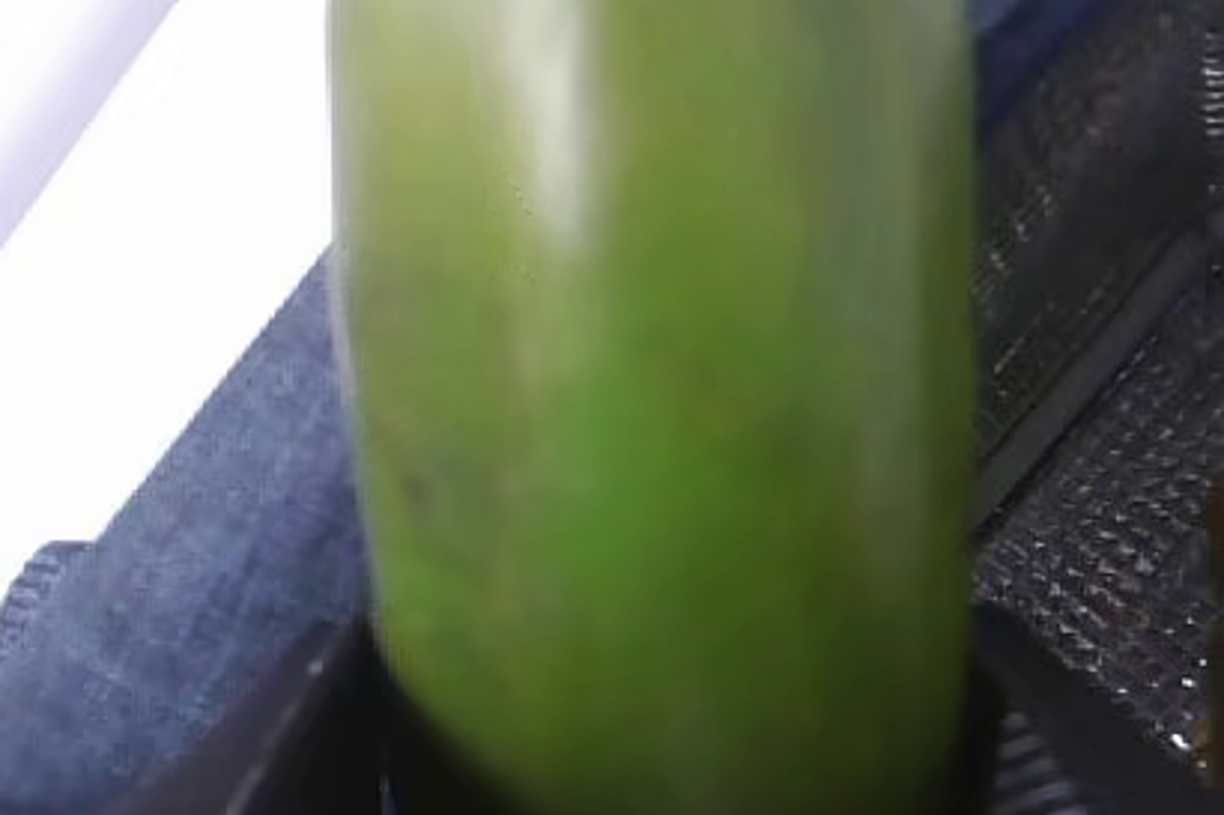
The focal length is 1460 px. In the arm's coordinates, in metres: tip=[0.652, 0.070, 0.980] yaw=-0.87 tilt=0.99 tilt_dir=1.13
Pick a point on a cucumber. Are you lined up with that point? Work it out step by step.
Cucumber: pixel (652, 105)
Where the gripper would land if lowered straight down: (649, 710)
Gap right in the picture ≈ 0.030 m
Gap up in the picture ≈ 0.020 m
Picture right, in the arm's axes = (cos(yaw), sin(yaw)) = (cos(-0.87), sin(-0.87)) = (0.645, -0.764)
Picture up, in the arm's axes = (-sin(yaw), cos(yaw)) = (0.764, 0.645)
Move = gap right × picture right + gap up × picture up = 0.030 × (0.645, -0.764) + 0.020 × (0.764, 0.645) = (0.035, -0.010) m
New position = tip + move = (0.652, 0.070) + (0.035, -0.010) = (0.687, 0.060) m
Distance to move = √(0.035² + (-0.010)²) = 0.036 m
Lined up (within 0.02 m)? 0.036 ≥ 0.02, so no
